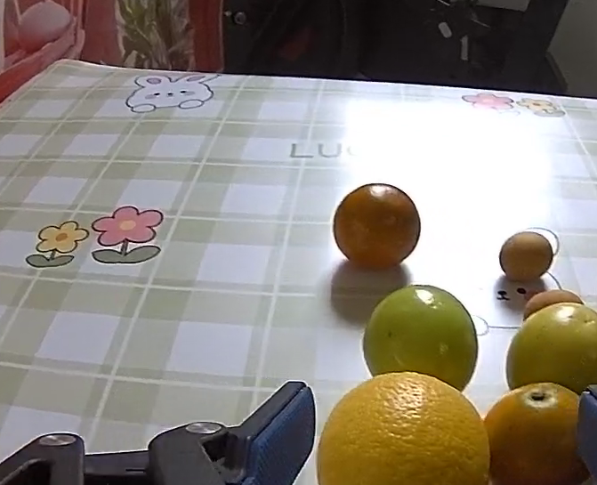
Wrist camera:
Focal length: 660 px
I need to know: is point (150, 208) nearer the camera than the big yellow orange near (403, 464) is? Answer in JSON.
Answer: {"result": false}
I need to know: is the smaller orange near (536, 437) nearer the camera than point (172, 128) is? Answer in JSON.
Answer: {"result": true}
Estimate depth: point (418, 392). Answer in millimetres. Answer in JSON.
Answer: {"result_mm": 202}
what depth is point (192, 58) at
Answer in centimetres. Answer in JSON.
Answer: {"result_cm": 119.8}
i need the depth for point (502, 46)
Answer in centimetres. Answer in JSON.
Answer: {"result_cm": 108.5}
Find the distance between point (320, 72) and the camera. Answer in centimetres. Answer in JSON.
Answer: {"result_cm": 131.0}
